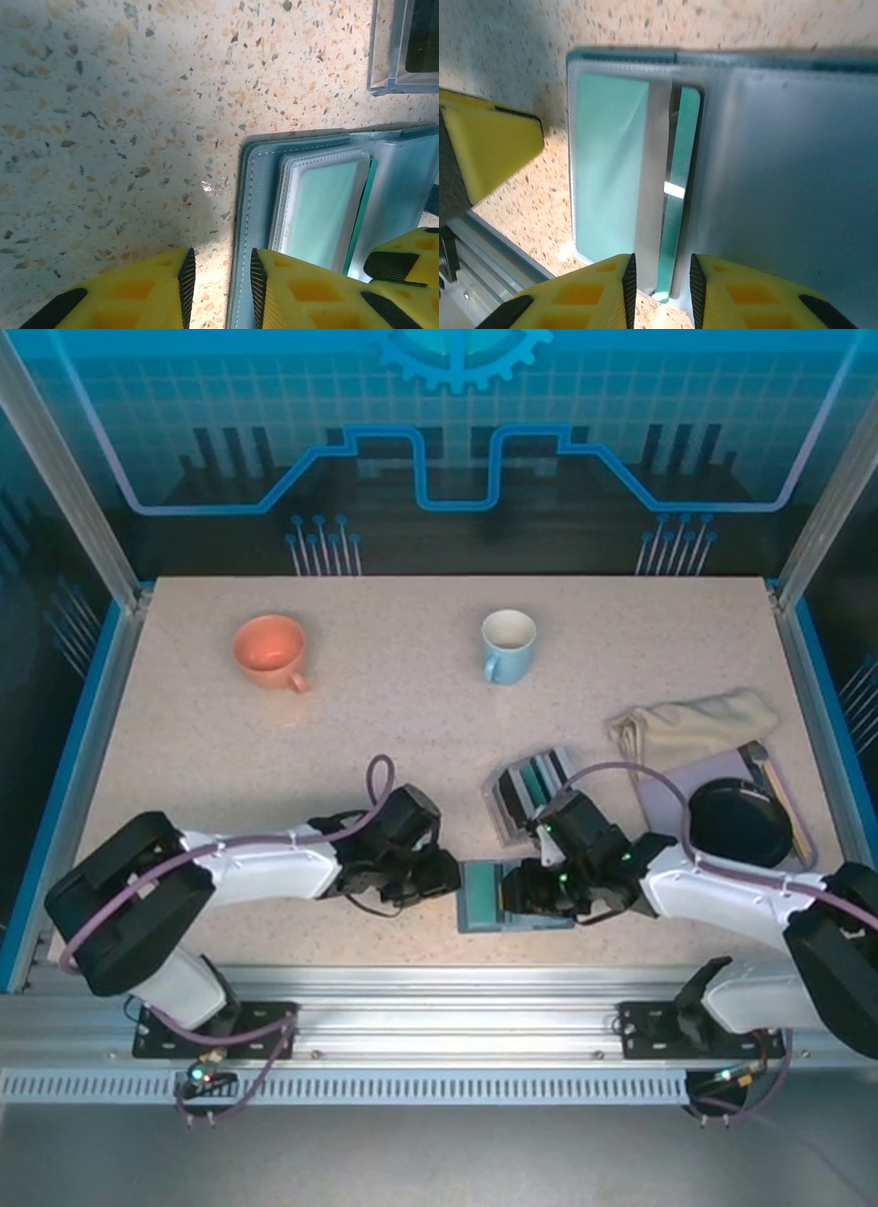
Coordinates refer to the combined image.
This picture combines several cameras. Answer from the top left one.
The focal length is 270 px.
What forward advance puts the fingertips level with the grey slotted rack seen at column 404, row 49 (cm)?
6.1 centimeters.
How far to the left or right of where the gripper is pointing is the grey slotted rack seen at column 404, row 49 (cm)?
Right 7.9 centimeters.
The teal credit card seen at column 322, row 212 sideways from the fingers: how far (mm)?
Right 43 millimeters.
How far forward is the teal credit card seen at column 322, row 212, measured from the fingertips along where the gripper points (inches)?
1.1 inches.
